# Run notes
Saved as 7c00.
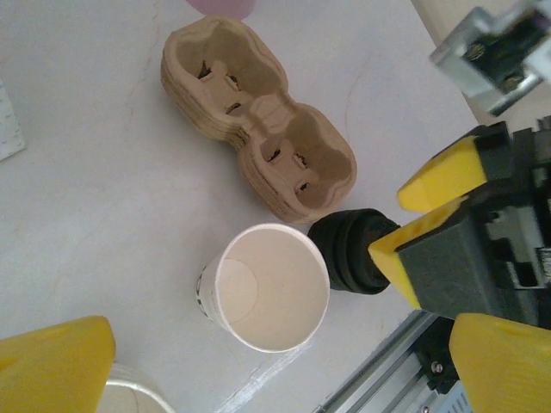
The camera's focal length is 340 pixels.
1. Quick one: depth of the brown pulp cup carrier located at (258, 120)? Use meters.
Estimated at 0.309 meters.
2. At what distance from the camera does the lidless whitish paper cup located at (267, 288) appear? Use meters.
0.326 meters.
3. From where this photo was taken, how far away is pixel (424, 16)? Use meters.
The camera is 0.639 meters from pixel (424, 16).
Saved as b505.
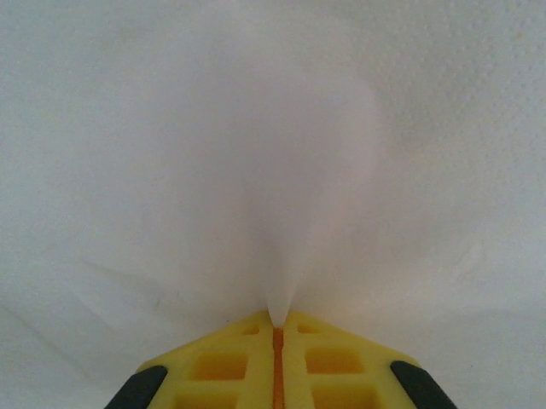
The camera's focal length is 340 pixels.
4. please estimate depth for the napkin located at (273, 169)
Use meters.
That's 0.082 meters.
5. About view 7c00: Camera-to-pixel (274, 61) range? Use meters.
Its depth is about 0.338 meters.
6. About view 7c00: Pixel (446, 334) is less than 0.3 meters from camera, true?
No.
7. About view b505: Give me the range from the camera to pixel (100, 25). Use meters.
The depth is 0.074 meters.
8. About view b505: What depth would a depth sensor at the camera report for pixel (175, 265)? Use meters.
That's 0.090 meters.
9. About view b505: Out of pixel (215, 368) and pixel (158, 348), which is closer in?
Pixel (215, 368) is the nearer one.
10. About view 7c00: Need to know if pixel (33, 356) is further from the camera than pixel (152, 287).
No.
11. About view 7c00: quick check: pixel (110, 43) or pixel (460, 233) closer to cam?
It's pixel (460, 233).
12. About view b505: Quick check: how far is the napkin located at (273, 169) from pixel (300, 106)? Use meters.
The distance is about 0.016 meters.
